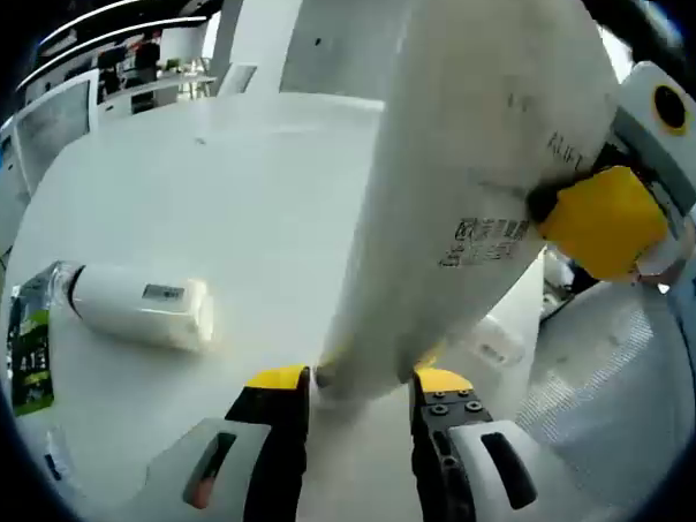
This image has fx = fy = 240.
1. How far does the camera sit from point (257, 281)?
The depth is 18.8 cm.
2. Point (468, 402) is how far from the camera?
Somewhere near 7.2 cm.
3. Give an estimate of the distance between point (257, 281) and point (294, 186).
approx 16.4 cm
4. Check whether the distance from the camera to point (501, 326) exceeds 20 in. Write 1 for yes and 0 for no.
0
